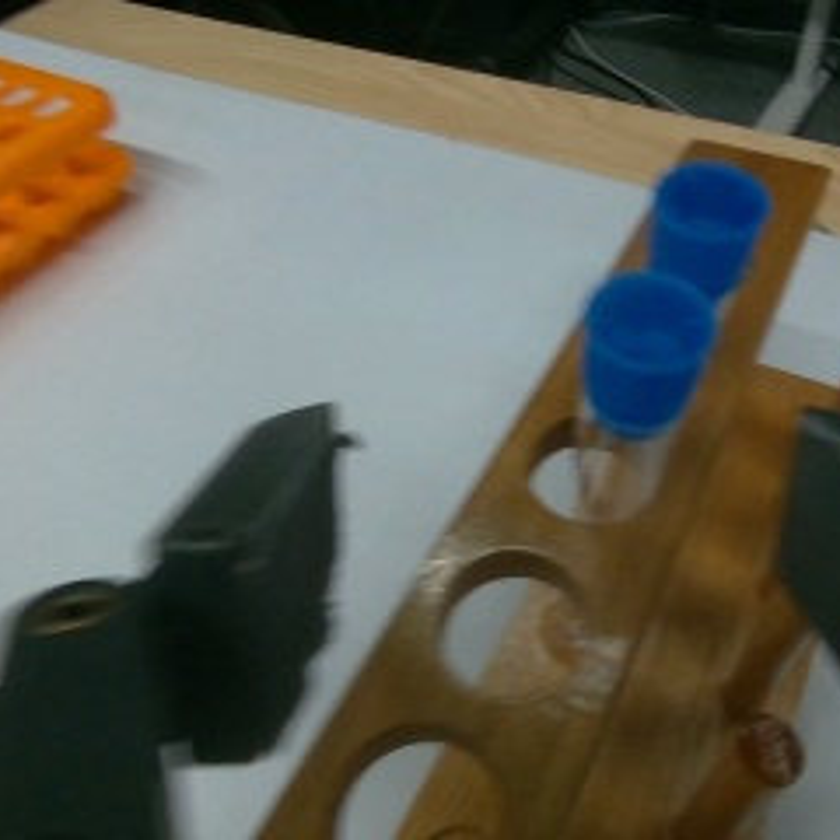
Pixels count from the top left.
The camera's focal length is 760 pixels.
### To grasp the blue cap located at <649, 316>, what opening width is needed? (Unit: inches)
0.6in.

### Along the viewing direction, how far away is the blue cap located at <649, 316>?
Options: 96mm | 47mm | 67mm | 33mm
96mm

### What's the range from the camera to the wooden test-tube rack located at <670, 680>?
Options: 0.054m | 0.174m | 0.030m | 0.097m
0.174m

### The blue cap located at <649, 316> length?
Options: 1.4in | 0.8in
0.8in

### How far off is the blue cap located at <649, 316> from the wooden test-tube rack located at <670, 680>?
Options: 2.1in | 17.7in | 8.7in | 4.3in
4.3in

